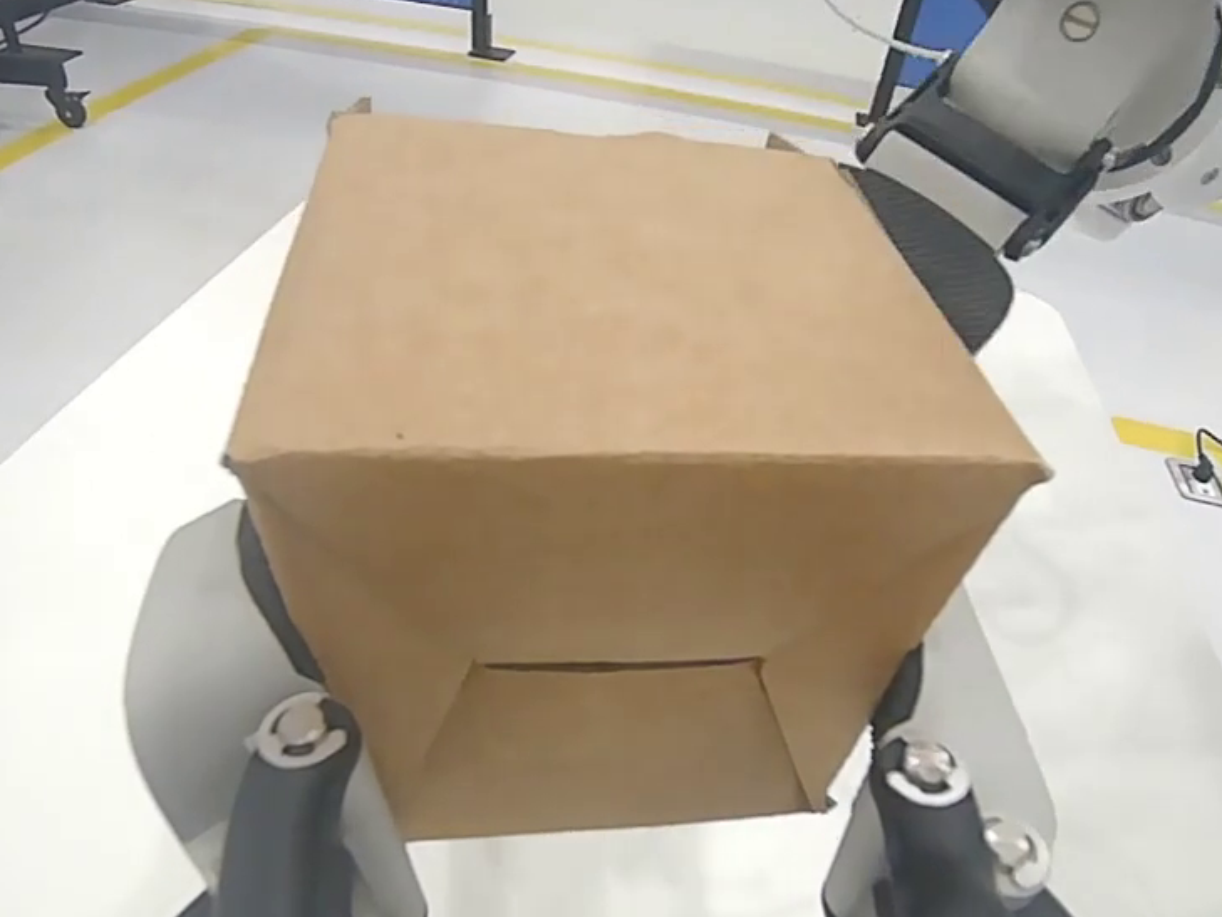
[request] How wide is the carton seen at (614,468) from the gripper's point of view? I need it in centimeters. Answer in a sentence.
[reply] The span of the carton seen at (614,468) from edge to edge is 7.8 centimeters.
[request] Depth to the carton seen at (614,468), please. I need it in centimeters. Answer in a sentence.
[reply] The depth at the carton seen at (614,468) is 7.5 centimeters.
